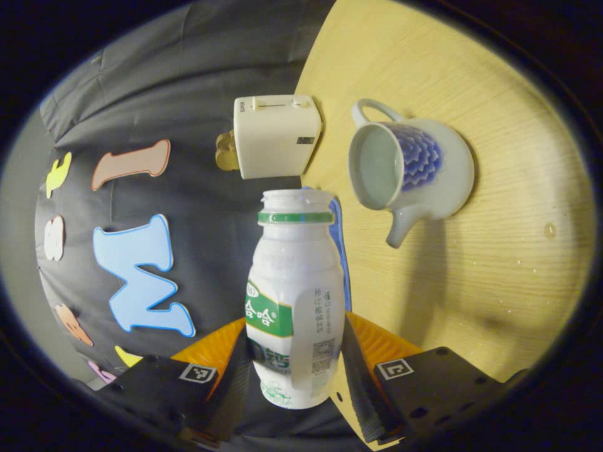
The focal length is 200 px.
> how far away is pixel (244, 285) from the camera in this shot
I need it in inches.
I'd estimate 17.7 in.
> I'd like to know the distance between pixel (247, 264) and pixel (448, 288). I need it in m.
The distance is about 0.419 m.
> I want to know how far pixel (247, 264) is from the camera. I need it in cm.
Its depth is about 45.9 cm.
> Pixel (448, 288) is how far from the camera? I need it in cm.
15.1 cm or so.
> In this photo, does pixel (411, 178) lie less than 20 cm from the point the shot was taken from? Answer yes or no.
yes
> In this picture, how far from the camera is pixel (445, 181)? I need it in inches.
Somewhere near 4.4 in.
